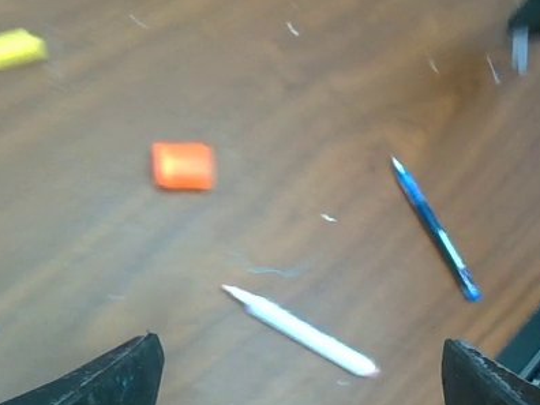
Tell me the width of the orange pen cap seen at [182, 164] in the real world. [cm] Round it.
4 cm
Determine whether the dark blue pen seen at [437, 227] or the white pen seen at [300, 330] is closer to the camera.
the white pen
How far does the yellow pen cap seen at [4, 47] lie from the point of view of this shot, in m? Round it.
0.30 m
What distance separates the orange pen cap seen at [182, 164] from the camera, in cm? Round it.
32 cm
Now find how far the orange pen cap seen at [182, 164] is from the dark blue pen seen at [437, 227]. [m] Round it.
0.19 m
